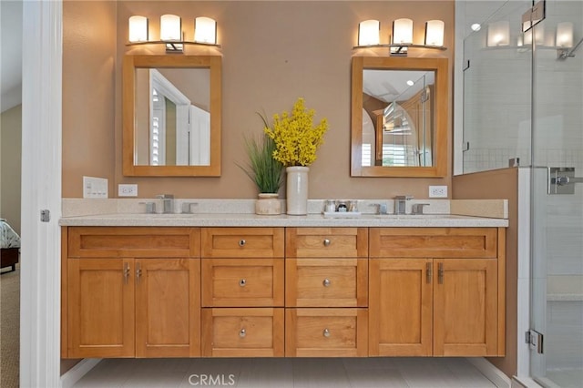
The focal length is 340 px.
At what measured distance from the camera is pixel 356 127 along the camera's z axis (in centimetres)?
223

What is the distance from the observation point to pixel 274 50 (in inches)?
89.0

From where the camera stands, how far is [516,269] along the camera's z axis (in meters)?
1.65

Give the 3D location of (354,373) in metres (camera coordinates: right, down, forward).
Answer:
(0.36, 1.01, 1.89)

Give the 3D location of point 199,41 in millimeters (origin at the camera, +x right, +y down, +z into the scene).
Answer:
(-604, -1007, 2213)

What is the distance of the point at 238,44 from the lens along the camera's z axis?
2256 millimetres

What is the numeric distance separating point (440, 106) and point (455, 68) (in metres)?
0.28

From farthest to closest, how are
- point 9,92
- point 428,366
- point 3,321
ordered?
1. point 9,92
2. point 3,321
3. point 428,366

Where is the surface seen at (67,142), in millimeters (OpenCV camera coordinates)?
(-1151, -265, 1726)

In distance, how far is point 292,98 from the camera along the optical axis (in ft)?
7.42

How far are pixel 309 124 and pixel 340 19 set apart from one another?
31.3 inches

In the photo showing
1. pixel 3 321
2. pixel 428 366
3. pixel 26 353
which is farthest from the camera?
pixel 3 321

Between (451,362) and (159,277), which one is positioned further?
(451,362)

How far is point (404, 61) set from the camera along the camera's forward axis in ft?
7.36

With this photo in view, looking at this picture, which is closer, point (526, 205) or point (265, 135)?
point (526, 205)

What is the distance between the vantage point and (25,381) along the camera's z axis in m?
1.59

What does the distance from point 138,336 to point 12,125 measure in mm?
5347

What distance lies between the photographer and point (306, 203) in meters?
2.12

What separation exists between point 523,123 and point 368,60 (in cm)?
99

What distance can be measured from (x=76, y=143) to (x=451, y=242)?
204 cm

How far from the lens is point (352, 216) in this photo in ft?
6.63

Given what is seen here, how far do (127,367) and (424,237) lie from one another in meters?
1.82

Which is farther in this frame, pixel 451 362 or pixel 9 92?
pixel 9 92
